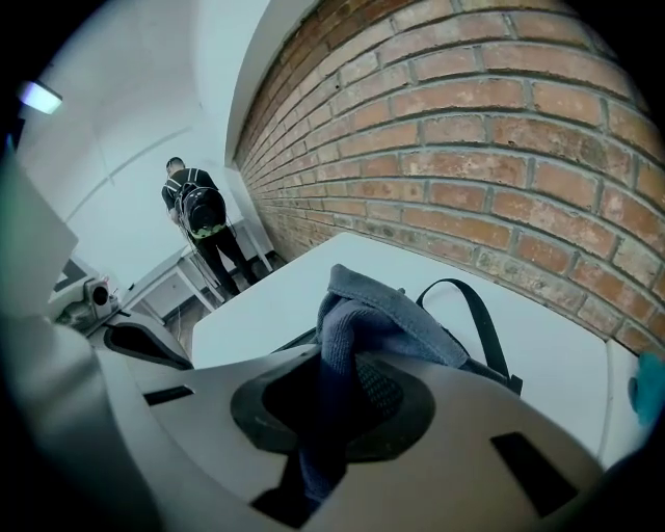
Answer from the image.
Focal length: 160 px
Compared with point (430, 369), is point (358, 258) closer to the camera?

No.

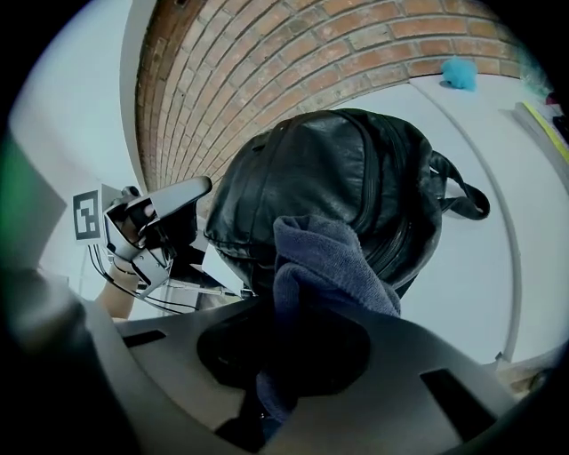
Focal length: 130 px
Compared with point (221, 243), is the backpack at (329, 170) closer to the camera?

Yes.

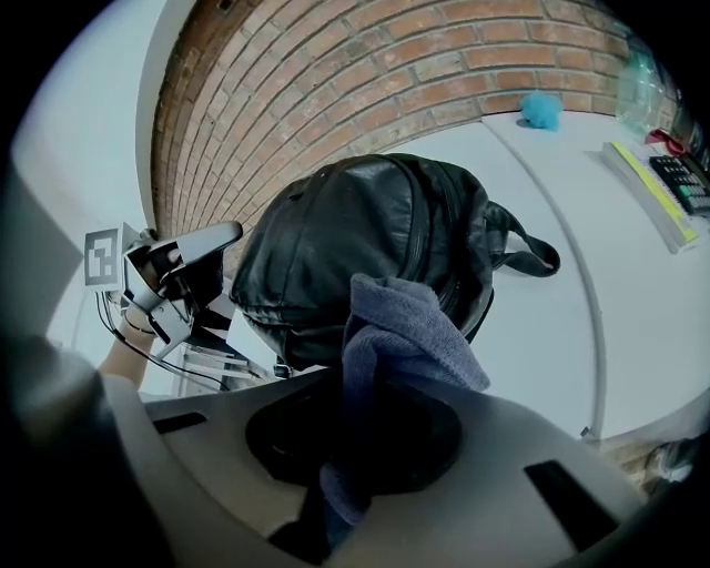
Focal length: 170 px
Compared with point (262, 276), is point (496, 227) closer to the camera?

Yes.

